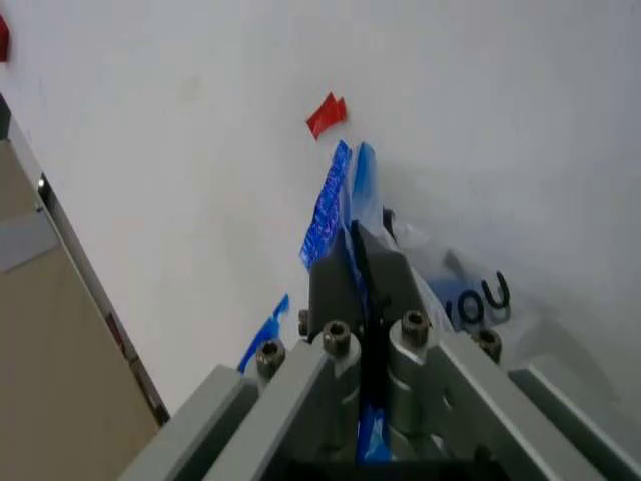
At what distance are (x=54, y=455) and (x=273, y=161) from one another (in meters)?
1.858

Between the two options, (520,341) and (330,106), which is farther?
(330,106)

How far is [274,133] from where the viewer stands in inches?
19.07

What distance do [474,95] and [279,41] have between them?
255mm

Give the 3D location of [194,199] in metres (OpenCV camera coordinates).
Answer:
(-0.226, -0.060, 0.605)

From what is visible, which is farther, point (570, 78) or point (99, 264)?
point (99, 264)

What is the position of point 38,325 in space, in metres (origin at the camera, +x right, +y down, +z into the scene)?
(-1.475, 0.329, 1.712)

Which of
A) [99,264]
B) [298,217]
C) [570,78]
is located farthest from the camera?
[99,264]

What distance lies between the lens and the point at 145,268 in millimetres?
742

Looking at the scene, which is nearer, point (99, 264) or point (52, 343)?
point (99, 264)

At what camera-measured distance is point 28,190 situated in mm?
1883

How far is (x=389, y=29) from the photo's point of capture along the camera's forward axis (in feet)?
1.216

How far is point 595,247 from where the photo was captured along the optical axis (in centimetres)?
32.8

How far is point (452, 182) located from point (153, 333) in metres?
0.738

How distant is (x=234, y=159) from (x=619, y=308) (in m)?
0.514

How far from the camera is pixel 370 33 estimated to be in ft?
1.252

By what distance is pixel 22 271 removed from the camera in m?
1.741

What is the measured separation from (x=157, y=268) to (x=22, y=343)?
59.54 inches

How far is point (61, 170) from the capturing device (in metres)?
0.815

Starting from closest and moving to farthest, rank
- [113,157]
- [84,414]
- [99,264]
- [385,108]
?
1. [385,108]
2. [113,157]
3. [99,264]
4. [84,414]

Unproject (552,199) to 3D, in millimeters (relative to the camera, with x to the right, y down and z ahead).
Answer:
(247, -33, 336)

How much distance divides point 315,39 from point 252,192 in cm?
20.7

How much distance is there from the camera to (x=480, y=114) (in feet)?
1.143
